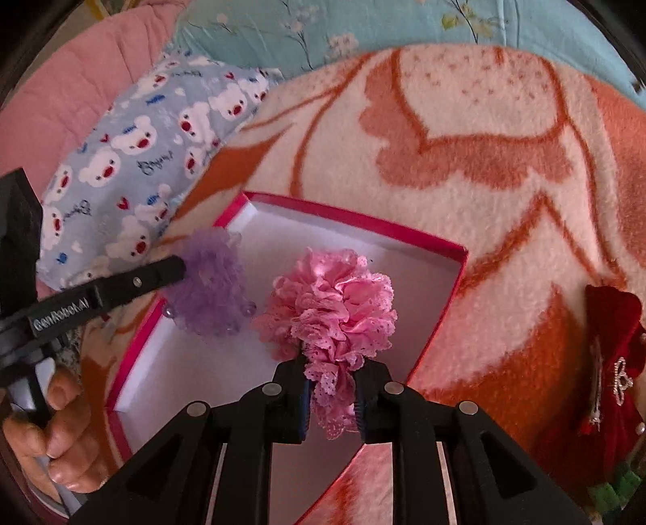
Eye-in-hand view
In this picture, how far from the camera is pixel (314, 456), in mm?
110 millimetres
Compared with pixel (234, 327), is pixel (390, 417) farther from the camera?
no
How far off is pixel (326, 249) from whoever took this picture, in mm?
181 millimetres
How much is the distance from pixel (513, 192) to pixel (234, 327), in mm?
229 millimetres
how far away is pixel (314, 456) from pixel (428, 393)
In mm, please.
70 millimetres
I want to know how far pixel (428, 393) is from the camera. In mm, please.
112 millimetres
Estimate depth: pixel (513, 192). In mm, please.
141 millimetres
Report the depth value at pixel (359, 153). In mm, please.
216 millimetres
